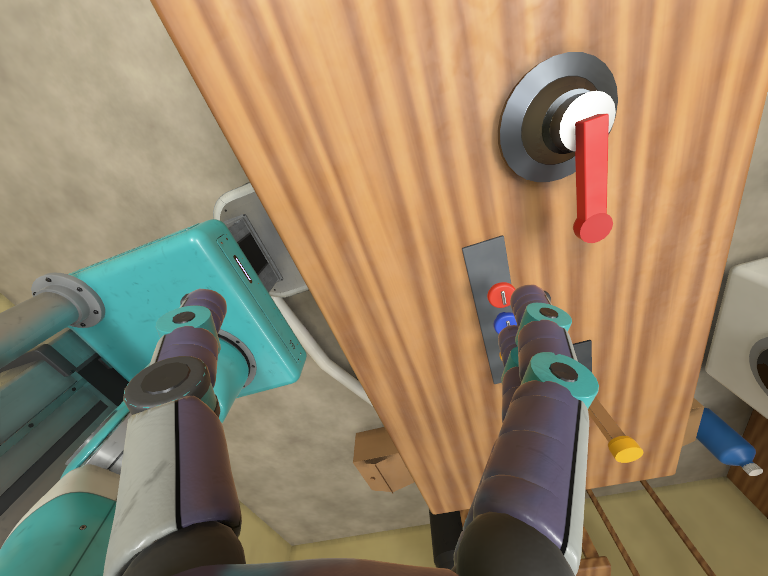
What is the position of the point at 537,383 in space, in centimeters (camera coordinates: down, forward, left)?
(2.2, 6.7, -3.5)

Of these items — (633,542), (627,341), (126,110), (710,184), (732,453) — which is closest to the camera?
(710,184)

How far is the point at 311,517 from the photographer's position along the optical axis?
2.552m

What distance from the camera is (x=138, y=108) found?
1059mm

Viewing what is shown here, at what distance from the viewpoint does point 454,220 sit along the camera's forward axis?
0.468m

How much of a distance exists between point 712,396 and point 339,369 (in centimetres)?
229.3

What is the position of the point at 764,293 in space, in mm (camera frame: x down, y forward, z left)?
(23, 1233, -1619)

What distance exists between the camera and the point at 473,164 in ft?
1.401

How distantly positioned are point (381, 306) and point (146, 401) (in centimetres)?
48.6

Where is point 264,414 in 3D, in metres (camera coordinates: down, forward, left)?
(0.822, 1.883, 0.777)

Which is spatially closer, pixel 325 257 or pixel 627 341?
pixel 325 257

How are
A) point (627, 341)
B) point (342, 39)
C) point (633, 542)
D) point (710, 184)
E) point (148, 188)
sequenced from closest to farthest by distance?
point (342, 39), point (710, 184), point (627, 341), point (148, 188), point (633, 542)

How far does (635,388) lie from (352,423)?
163.5cm

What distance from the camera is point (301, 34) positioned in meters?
0.356

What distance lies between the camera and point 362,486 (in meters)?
2.303

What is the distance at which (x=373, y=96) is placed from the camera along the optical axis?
38.7 centimetres

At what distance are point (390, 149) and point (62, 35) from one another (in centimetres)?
136.1

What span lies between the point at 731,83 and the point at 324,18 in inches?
20.84

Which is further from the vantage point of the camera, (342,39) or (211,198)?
(211,198)

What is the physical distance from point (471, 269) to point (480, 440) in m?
0.499

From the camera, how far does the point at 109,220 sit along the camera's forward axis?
1.262 metres

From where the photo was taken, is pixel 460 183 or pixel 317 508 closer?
pixel 460 183

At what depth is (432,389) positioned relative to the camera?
2.156ft
